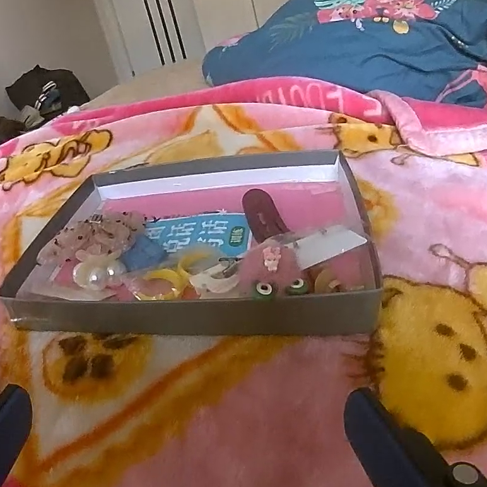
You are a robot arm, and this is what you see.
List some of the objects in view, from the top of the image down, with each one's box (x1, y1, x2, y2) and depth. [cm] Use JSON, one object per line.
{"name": "blue packet", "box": [145, 213, 250, 258], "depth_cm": 35.9}
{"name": "yellow hair tie", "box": [177, 248, 214, 276], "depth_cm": 32.7}
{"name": "yellow hair tie", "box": [132, 265, 190, 301], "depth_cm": 30.4}

